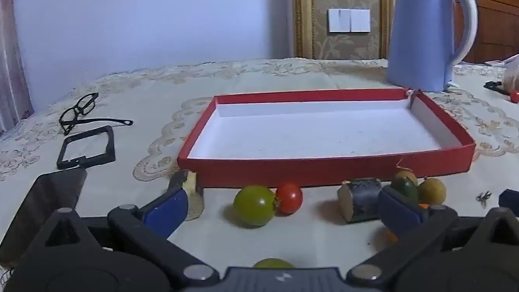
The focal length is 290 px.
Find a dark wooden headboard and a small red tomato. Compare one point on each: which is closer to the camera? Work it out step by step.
Dark wooden headboard: pixel (513, 21), depth: about 113.3 cm
Small red tomato: pixel (288, 195), depth: about 23.4 cm
Compare the depths: 23.4 < 113.3
Answer: small red tomato
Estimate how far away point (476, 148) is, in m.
0.313
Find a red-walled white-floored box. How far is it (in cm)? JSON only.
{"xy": [315, 137], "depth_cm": 36.5}
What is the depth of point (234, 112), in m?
0.433
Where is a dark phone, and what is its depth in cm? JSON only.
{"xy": [52, 191], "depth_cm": 23.9}
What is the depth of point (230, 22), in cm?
104.4
